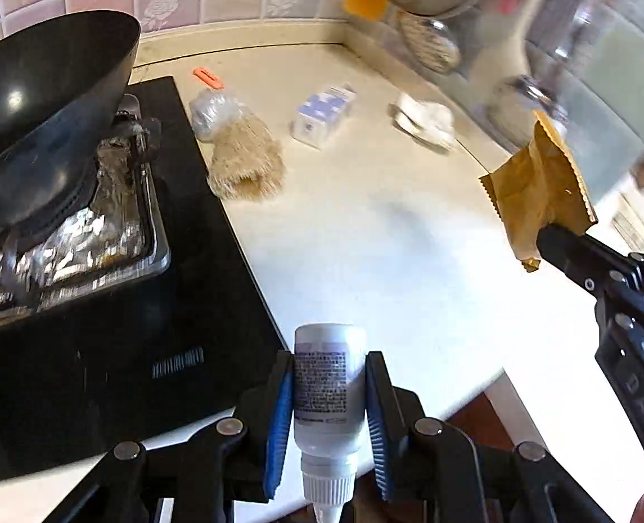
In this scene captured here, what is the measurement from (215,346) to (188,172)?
17.5 cm

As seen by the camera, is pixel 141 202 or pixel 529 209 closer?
pixel 529 209

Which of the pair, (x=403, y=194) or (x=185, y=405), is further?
(x=403, y=194)

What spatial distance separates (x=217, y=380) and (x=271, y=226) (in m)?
0.140

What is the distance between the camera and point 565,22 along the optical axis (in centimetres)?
24.3

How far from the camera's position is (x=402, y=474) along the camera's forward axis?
0.209 ft

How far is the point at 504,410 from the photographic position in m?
0.269

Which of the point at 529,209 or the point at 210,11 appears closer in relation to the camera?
the point at 529,209

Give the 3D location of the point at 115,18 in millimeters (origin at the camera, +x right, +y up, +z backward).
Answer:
(-185, 217, -208)

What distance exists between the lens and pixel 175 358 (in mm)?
216

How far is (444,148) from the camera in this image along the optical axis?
17.16 inches

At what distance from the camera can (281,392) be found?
9.4 centimetres

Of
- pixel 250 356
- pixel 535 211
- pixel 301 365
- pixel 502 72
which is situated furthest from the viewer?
pixel 502 72

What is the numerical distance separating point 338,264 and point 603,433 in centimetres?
34.2

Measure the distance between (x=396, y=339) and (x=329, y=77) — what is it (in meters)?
0.411

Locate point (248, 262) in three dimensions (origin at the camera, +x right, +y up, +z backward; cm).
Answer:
(-5.9, -0.1, -27.3)

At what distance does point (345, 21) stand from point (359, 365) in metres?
0.642

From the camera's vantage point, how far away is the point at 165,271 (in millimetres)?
248

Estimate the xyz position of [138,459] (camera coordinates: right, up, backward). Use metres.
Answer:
(-0.042, -0.045, -0.061)

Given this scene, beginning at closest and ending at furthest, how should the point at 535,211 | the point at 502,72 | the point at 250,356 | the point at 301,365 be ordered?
the point at 301,365
the point at 535,211
the point at 250,356
the point at 502,72

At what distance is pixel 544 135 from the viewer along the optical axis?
0.493ft

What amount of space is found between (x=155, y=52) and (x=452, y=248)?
50.8cm

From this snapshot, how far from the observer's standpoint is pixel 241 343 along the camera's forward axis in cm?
23.3
